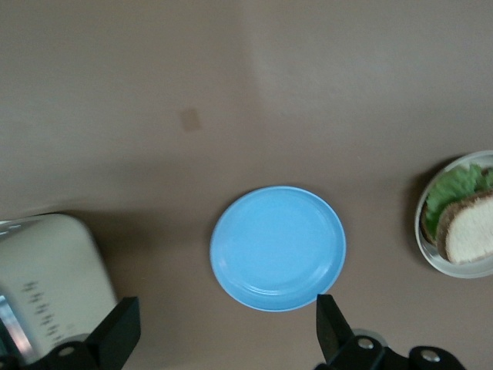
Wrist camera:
1. fingertips to the blue plate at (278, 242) under 10 cm? Answer in JSON.
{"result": false}
2. What's the camera's distance to the speckled bread slice at (464, 231) in cm? Answer in JSON.
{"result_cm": 40.6}
3. Sideways adjustment for the speckled bread slice at (464, 231) in cm? Answer in JSON. Use signs: + is right.
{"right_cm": 30.6}
